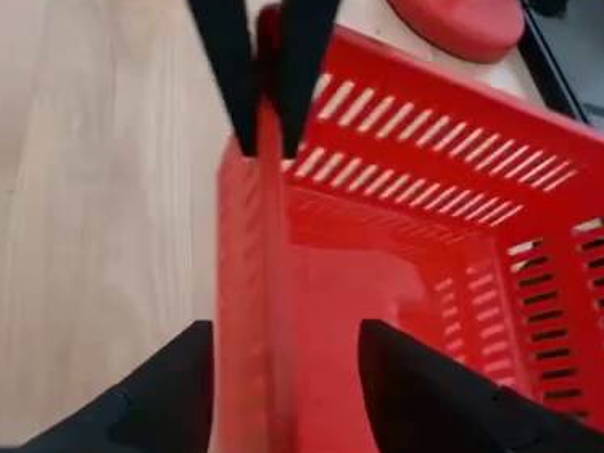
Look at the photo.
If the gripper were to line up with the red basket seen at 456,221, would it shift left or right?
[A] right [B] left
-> [A] right
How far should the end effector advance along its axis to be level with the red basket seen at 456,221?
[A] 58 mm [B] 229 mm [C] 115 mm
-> [C] 115 mm
